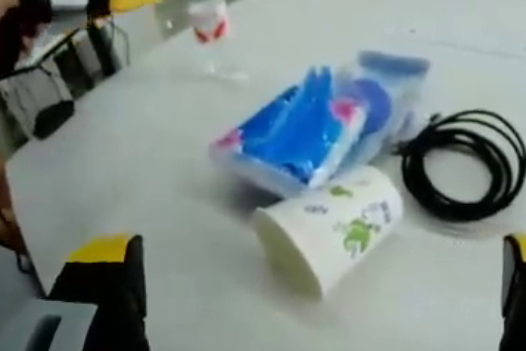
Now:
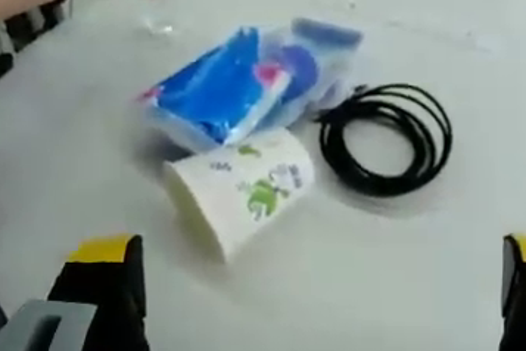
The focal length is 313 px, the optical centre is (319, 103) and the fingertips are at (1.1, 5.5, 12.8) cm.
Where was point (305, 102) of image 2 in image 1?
[383, 136]
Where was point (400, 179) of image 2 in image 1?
[479, 204]
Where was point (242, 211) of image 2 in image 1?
[339, 251]
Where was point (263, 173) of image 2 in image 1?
[356, 212]
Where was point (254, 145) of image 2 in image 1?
[344, 185]
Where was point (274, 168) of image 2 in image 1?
[367, 207]
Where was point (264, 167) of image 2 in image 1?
[357, 207]
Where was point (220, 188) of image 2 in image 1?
[317, 230]
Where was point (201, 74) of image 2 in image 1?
[281, 118]
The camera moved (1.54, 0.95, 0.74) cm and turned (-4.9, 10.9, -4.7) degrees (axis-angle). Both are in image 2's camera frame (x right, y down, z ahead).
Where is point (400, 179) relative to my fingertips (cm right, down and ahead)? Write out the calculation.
Match in image 1: (479, 204)
Lens distortion: too large to triangulate
Depth by eye ≈ 22.6 cm
Right of the camera ≈ 6.1 cm
Down from the camera ≈ 5.7 cm
From the fingertips = (right, down, depth) − fingertips = (6.1, 5.7, 22.6) − (1.1, 5.5, 12.8) = (5.0, 0.2, 9.8) cm
Between the fingers? no
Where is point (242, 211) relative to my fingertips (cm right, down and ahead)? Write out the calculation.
Match in image 1: (339, 251)
Lens distortion: too large to triangulate
Depth by eye ≈ 15.7 cm
Right of the camera ≈ -4.1 cm
Down from the camera ≈ 5.8 cm
From the fingertips = (right, down, depth) − fingertips = (-4.1, 5.8, 15.7) − (1.1, 5.5, 12.8) = (-5.2, 0.3, 2.9) cm
Between the fingers? no
